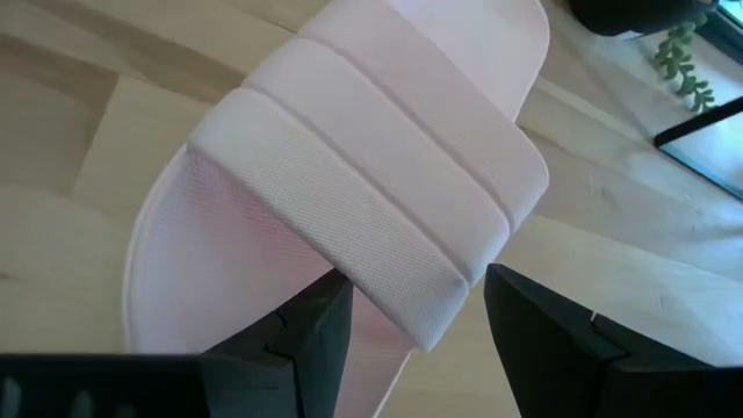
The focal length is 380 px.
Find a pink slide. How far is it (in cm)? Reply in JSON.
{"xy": [360, 167], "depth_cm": 10.2}
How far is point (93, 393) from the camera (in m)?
0.036
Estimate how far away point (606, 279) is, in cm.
21.0
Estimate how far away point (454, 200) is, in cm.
10.7
